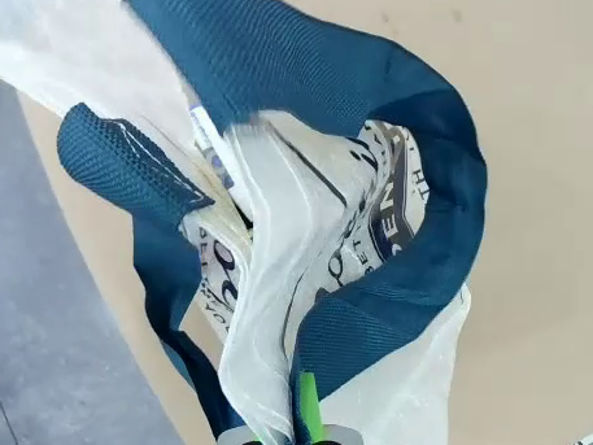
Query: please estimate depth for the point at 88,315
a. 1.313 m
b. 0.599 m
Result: a
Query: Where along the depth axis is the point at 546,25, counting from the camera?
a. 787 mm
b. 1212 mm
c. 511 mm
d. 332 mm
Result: d
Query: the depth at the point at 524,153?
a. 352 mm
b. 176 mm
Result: a
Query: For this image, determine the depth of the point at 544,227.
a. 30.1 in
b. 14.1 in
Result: b
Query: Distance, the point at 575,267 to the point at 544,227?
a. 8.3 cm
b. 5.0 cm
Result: b
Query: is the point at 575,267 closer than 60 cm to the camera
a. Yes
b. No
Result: a
